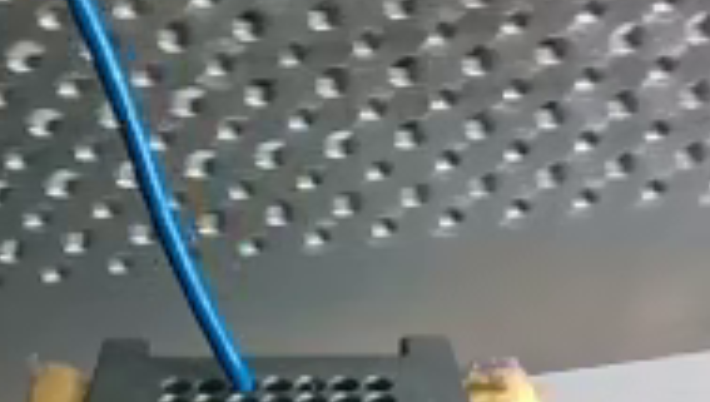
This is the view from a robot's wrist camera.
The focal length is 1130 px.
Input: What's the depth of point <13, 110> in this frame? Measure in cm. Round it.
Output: 30 cm
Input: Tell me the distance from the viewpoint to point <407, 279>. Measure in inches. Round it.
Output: 14 in
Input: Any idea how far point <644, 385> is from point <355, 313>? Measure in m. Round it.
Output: 0.65 m
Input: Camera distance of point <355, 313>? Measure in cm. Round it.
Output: 35 cm
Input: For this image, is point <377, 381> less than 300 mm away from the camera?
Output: yes
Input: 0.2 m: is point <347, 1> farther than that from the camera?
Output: yes
